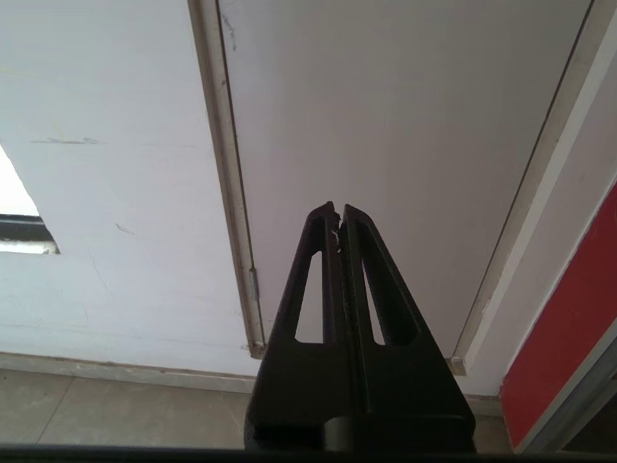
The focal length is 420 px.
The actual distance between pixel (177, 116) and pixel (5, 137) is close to 33 centimetres.
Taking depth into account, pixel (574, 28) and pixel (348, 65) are 31 centimetres apart.
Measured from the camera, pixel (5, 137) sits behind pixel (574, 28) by 16 centimetres.
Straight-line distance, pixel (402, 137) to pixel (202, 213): 40 centimetres.
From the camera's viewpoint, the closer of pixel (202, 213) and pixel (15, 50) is pixel (15, 50).
